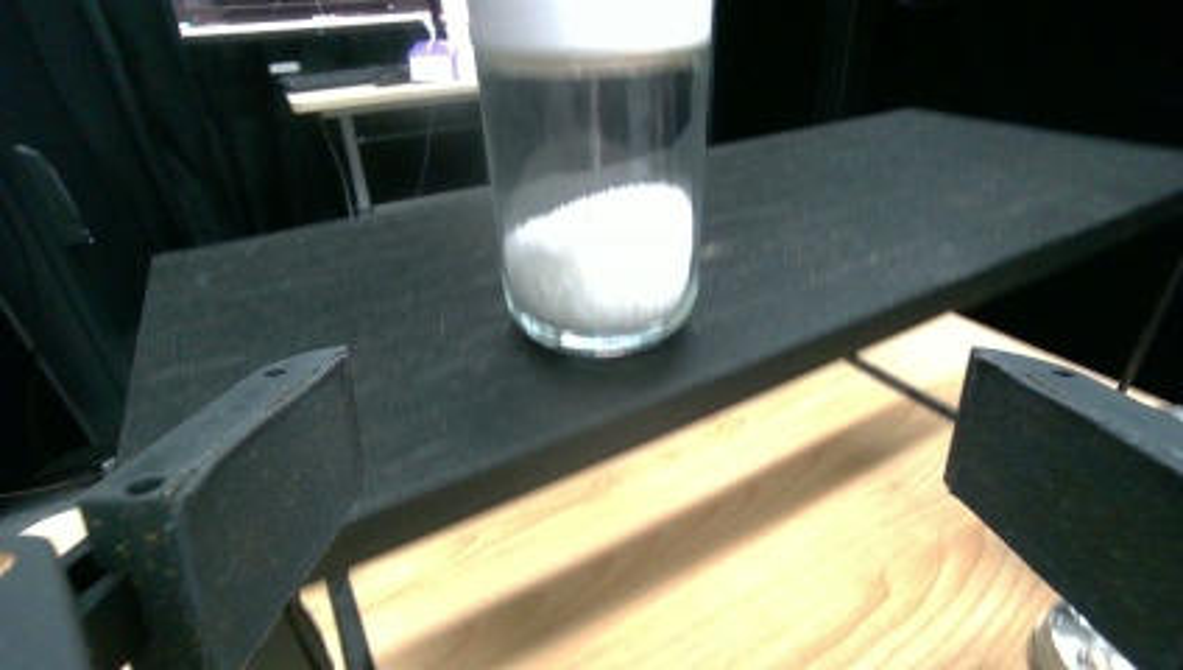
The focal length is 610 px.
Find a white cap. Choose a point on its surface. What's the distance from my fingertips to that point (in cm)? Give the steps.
Where the fingertips would meet: pixel (643, 376), depth ≈ 11.4 cm
White cap: pixel (520, 26), depth ≈ 13.1 cm
Ahead = object depth − fingertip depth = 13.1 − 11.4 = 1.7 cm
Right of the fingertips ≈ -2.5 cm
Down from the fingertips ≈ -7.5 cm
Distance = √(ahead² + right² + down²) = √(1.7² + (-2.5)² + (-7.5)²) = 8.1 cm
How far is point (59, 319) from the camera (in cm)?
111.9
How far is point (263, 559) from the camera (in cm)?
6.9
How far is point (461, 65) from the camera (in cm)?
143.7
